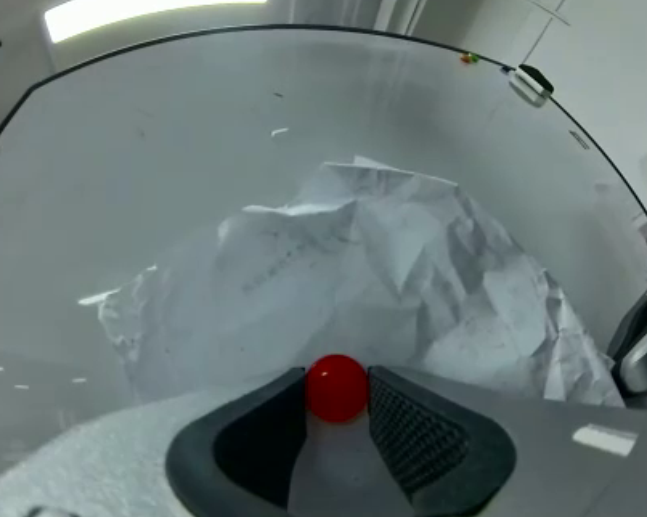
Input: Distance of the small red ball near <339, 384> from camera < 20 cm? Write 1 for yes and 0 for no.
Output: 1
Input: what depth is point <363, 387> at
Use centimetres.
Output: 10.1 cm.
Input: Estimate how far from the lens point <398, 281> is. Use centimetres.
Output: 12.6 cm.
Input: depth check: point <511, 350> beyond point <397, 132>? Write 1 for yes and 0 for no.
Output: 0
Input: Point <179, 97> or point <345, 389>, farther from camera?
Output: Point <179, 97>.
